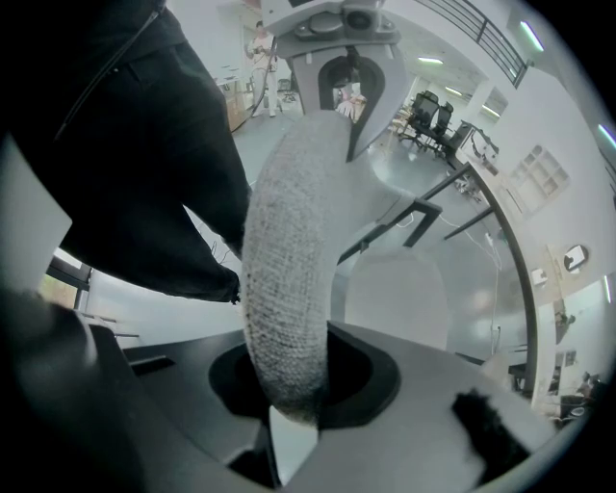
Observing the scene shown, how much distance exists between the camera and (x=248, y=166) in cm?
138.4

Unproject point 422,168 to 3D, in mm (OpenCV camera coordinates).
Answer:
(1917, -1352, 1918)

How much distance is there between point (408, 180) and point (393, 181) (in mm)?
332

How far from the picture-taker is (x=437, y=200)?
1.535 metres

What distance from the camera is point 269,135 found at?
5.813 ft

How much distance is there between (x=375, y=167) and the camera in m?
1.642

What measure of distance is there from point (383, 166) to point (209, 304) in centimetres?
239.4

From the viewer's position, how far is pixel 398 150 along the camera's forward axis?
208.1 centimetres

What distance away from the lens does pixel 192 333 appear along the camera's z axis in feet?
2.232

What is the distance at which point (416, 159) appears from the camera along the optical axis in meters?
2.054

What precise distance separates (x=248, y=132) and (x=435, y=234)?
2891mm

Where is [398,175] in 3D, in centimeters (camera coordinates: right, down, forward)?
(118.9, -95.3, 163.7)

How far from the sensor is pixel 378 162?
1.721 metres

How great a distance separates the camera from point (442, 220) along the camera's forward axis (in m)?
1.350

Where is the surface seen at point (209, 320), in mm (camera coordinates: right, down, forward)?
(-631, 460, 739)

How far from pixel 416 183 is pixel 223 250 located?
7.778 feet
